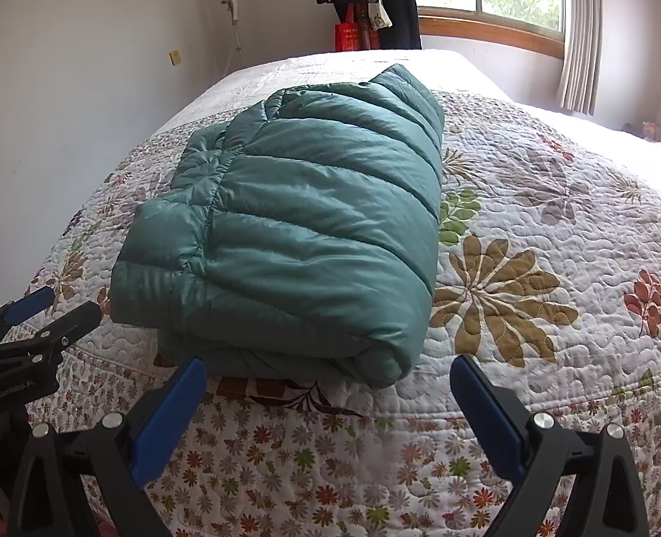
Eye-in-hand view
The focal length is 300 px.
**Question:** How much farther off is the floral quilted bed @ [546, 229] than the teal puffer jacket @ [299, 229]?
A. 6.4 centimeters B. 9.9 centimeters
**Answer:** B.

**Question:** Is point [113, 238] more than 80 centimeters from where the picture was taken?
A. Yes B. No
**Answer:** B.

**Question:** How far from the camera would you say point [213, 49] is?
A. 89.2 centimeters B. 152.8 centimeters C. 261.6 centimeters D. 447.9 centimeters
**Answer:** B.

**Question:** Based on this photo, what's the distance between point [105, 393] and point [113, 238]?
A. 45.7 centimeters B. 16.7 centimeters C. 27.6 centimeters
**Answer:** C.

